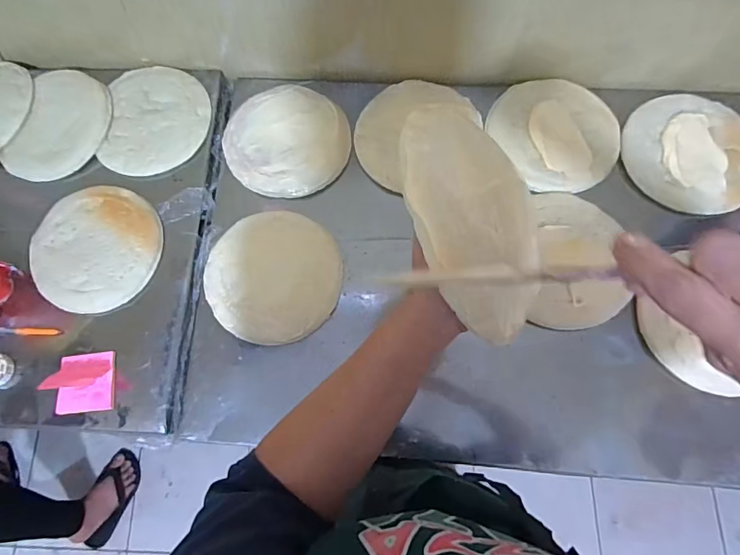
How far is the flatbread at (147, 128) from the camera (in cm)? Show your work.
Edge pixels: (111, 120), (212, 120)
Physical size ≈ 16.6 cm
Apparent size = 212 − 111 = 101 px
Focal length ≈ 480 px
Distance from the camera = focal length × physical size ÷ apparent size = 480 × 16.6 ÷ 101 = 78.9 cm
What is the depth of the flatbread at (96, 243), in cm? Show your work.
Edge pixels: (28, 250), (163, 250)
Physical size ≈ 20.0 cm
Apparent size = 163 − 28 = 135 px
Distance from the camera = focal length × physical size ÷ apparent size = 480 × 20.0 ÷ 135 = 71.1 cm
